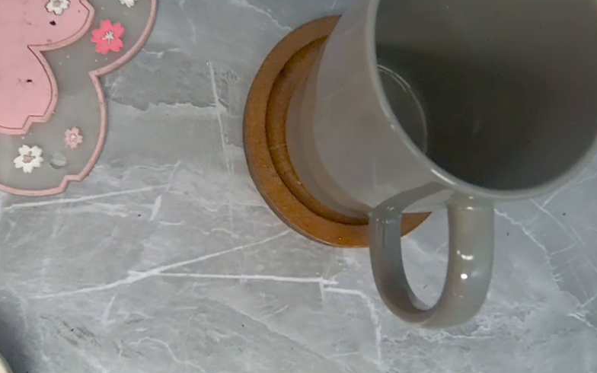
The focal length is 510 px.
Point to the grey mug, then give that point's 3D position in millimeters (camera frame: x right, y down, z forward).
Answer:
(482, 65), at (74, -46, 210)

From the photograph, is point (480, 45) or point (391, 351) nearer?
point (480, 45)

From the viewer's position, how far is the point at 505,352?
0.272m

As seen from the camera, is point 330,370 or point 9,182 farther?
point 330,370

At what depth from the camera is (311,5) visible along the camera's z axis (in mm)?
267

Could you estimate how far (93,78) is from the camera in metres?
0.236

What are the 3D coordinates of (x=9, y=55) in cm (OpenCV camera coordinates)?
(-13.0, -5.5, 22.9)

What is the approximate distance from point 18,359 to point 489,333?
22.7 centimetres

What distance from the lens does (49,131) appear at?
23.0 cm

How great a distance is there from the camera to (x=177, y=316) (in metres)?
0.236

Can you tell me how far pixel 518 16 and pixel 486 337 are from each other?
15.9 cm

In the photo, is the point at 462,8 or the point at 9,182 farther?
the point at 9,182

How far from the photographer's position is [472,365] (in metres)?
0.267

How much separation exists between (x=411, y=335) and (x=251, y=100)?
136 millimetres

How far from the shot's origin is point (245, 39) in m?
0.257

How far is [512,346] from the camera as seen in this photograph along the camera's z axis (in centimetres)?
27.4

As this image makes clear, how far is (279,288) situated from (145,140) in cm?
9.2

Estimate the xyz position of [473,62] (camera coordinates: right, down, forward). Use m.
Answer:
(0.071, -0.048, 0.213)
